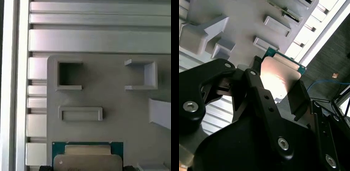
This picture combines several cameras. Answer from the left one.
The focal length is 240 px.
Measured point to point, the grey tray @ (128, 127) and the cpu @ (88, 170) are 7.9 inches apart.
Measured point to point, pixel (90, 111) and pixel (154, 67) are 3.9 inches apart.
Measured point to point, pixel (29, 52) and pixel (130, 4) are 6.3 inches apart.
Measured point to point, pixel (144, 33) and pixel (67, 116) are 6.3 inches apart.
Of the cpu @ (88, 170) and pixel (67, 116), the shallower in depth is the cpu @ (88, 170).
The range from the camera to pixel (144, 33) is 13.5 inches.
